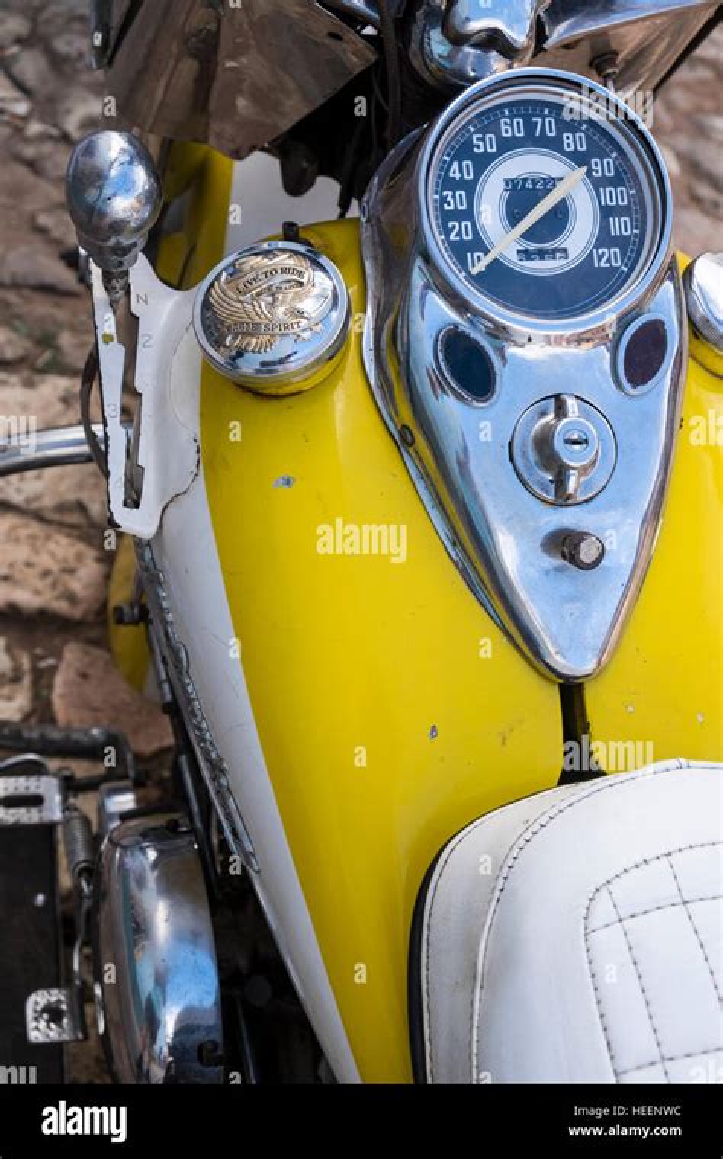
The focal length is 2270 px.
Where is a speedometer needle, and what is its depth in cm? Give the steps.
Position in the image: (533, 217)
Endpoints: (472, 275), (586, 165)
Size in pixels = √((586 − 472)² + (275 − 165)²) = 158 px
Physical size ≈ 7.5 cm
Distance = focal length × physical size ÷ size in pixels = 2270 × 7.5 ÷ 158 = 107.8 cm
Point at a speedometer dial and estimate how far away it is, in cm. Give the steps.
Position in the image: (528, 174)
Endpoints: (458, 113), (635, 284)
Size in pixels = √((635 − 458)² + (284 − 113)²) = 246 px
Physical size ≈ 11.7 cm
Distance = focal length × physical size ÷ size in pixels = 2270 × 11.7 ÷ 246 = 108.0 cm
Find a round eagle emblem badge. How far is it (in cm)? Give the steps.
Position in the image: (272, 316)
Endpoints: (203, 351), (342, 281)
Size in pixels = √((342 − 203)² + (351 − 281)²) = 156 px
Physical size ≈ 7.3 cm
Distance = focal length × physical size ÷ size in pixels = 2270 × 7.3 ÷ 156 = 106.2 cm
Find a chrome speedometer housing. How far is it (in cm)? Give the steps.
Position in the image: (531, 385)
Endpoints: (481, 83), (577, 677)
Size in pixels = √((577 − 481)² + (677 − 83)²) = 602 px
Physical size ≈ 28.0 cm
Distance = focal length × physical size ÷ size in pixels = 2270 × 28.0 ÷ 602 = 105.6 cm
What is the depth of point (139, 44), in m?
1.18
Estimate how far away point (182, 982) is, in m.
1.08
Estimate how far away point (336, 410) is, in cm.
108.0
